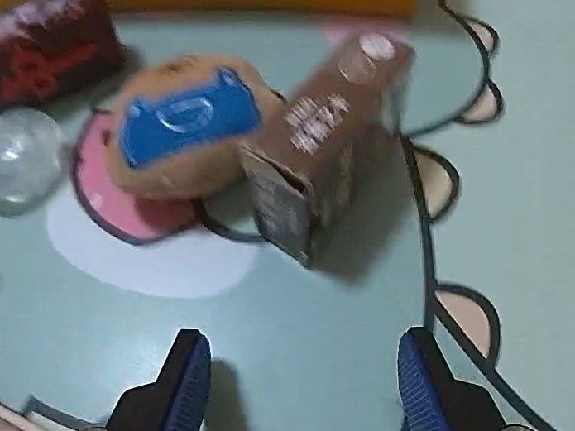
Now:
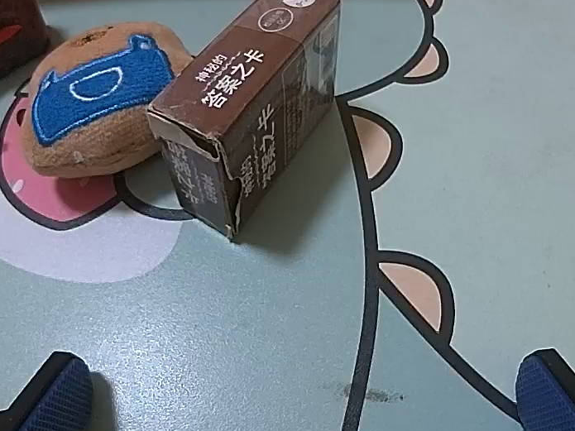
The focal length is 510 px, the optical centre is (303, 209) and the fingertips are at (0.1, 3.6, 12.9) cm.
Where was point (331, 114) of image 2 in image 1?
[396, 152]
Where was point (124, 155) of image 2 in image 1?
[209, 182]
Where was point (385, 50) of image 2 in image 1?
[445, 92]
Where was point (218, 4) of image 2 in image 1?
[291, 39]
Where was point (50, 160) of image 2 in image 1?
[139, 183]
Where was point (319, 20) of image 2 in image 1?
[395, 69]
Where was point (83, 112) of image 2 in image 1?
[174, 141]
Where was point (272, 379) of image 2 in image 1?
[337, 393]
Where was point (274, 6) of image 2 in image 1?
[355, 54]
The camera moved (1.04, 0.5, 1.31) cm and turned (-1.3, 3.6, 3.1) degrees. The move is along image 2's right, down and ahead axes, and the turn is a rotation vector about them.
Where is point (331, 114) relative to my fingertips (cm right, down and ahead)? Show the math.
Same point in image 1: (396, 152)
Lens distortion: small
Corrected for the turn = (396, 152) rotated by (1.3, -3.6, -3.1) degrees = (360, 137)
Disparity in x = 360 - 331 = 29 px
Pixels from centre = 360 - 303 = 57 px
Depth = (focal length * move right - pixels from centre * move ahead) / disparity = (510 * 1.04 - 57 * 1.31) / 29 = (530.4 - 74.67) / 29 = 455.73 / 29 = 15.7 cm
Right of the camera = (x - centre x) * depth / focal length = (331 - 303) * 15.7 / 510 = 0.9 cm
Down from the camera = (y - centre y) * depth / focal length = (114 - 209) * 15.7 / 510 = -2.9 cm
From the fingertips = (right, down, depth) - fingertips = (0.9, -2.9, 15.7) - (0.1, 3.6, 12.9) = (0.8, -6.5, 2.8) cm
Between the fingers? no
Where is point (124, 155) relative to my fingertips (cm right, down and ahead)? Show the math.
Same point in image 1: (209, 182)
Lens distortion: too large to triangulate
Depth by eye ~ 12.5 cm
Right of the camera ~ -4.6 cm
Down from the camera ~ -1.4 cm
From the fingertips = (right, down, depth) - fingertips = (-4.6, -1.4, 12.5) - (0.1, 3.6, 12.9) = (-4.7, -5.0, -0.4) cm
Between the fingers? no
